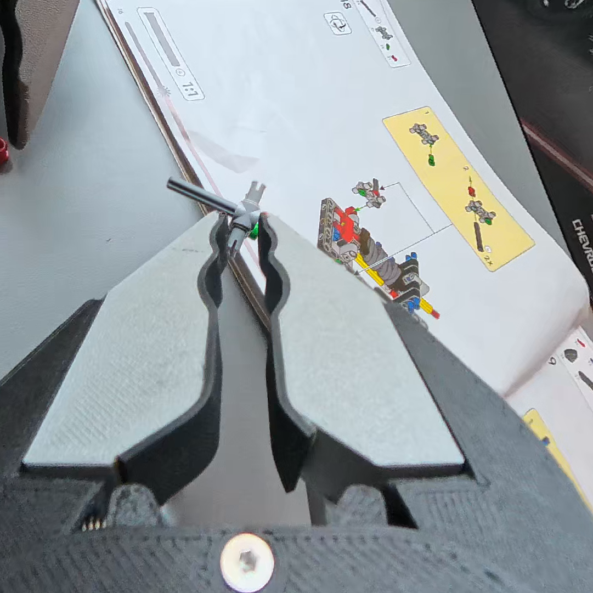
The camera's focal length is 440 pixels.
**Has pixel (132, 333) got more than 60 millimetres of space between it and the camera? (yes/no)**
Yes.

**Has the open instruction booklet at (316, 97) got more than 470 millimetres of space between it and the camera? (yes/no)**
No.

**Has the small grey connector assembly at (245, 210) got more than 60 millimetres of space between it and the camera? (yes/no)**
Yes.

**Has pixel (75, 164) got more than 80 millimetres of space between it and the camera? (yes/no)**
Yes.

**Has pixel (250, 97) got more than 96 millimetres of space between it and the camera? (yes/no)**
Yes.

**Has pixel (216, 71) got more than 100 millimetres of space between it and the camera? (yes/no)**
Yes.

